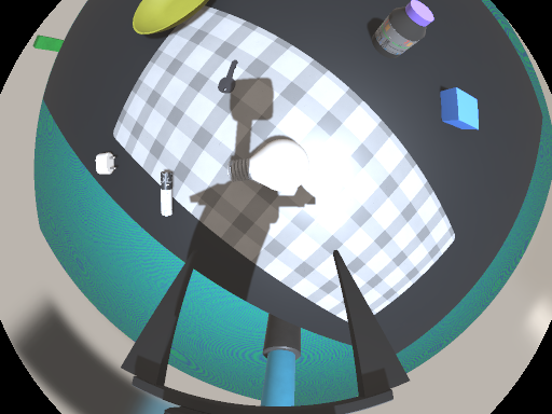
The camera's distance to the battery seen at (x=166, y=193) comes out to 234 mm.
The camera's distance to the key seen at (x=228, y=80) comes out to 193 mm.
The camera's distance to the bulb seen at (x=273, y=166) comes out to 172 mm.
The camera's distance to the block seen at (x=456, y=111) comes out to 143 mm.
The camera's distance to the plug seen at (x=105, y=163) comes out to 222 mm.
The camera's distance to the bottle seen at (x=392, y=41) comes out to 125 mm.
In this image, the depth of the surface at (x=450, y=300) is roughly 284 mm.
